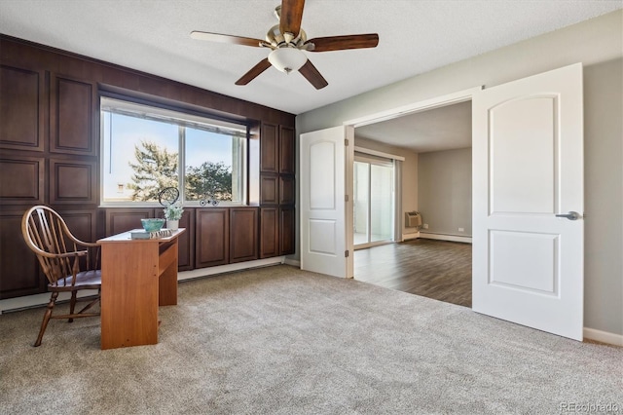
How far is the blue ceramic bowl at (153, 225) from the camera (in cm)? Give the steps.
Opposite edges: (141, 222), (165, 221)
Physical size ≈ 19.0 cm
Apparent size = √((165 − 141)² + (222 − 221)²) = 24 px
Focal length ≈ 280 px
Depth = focal length × physical size ÷ apparent size = 280 × 19.0 ÷ 24 = 221.7 cm
